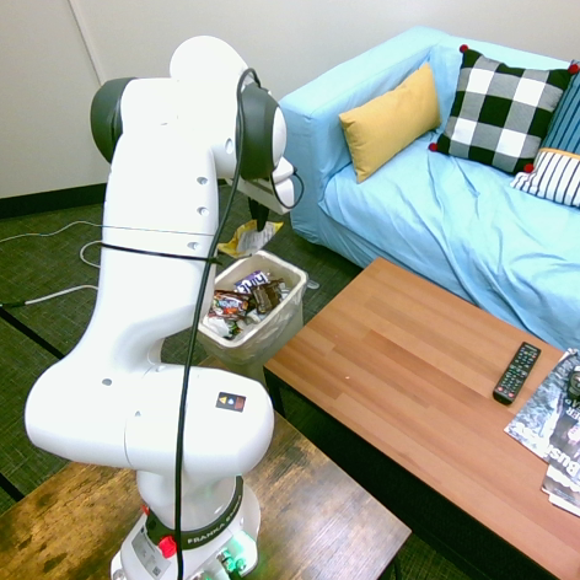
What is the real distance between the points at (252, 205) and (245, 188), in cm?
4.7
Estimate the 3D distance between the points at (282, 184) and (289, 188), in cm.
2.0
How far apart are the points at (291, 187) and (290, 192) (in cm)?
1.1
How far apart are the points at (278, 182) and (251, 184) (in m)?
0.101
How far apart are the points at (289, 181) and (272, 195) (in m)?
0.050
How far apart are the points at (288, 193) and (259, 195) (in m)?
0.080
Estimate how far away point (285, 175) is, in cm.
102.8
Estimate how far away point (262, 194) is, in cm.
108.1
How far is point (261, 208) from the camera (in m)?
1.125
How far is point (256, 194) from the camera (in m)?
1.098
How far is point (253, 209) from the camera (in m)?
1.149
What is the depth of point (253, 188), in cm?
109.3
